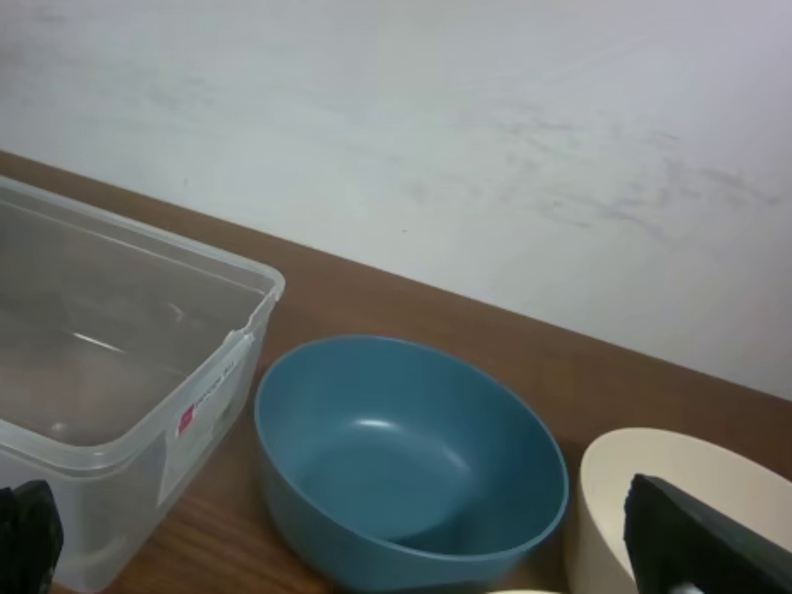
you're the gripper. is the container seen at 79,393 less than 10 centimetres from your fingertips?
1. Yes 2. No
2. No
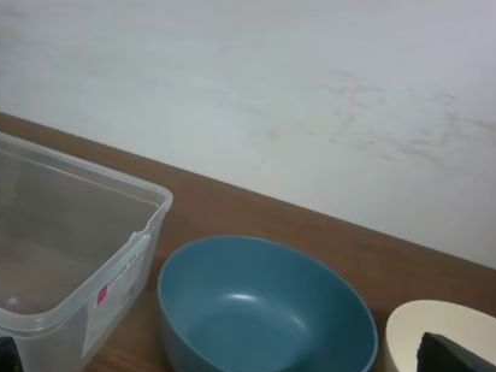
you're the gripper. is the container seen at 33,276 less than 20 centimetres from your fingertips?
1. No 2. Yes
1. No
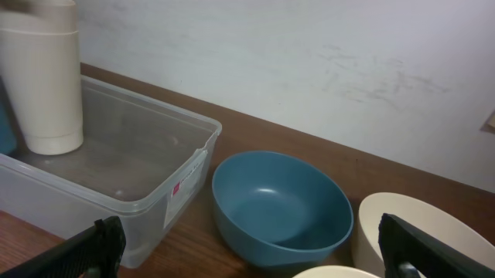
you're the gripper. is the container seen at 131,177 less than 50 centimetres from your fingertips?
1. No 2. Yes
2. Yes
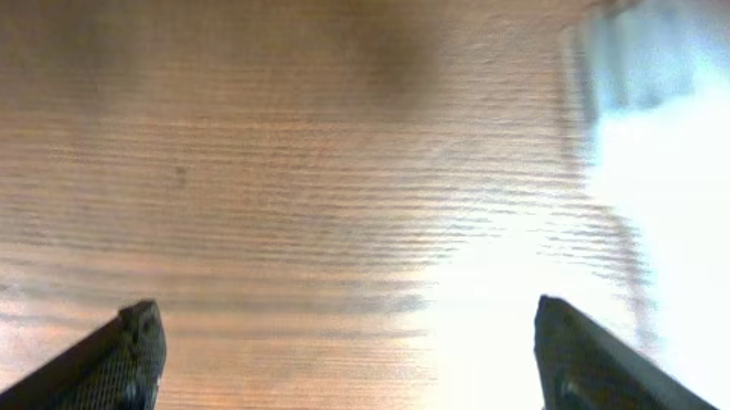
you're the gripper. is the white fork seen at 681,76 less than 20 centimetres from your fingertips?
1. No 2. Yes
2. Yes
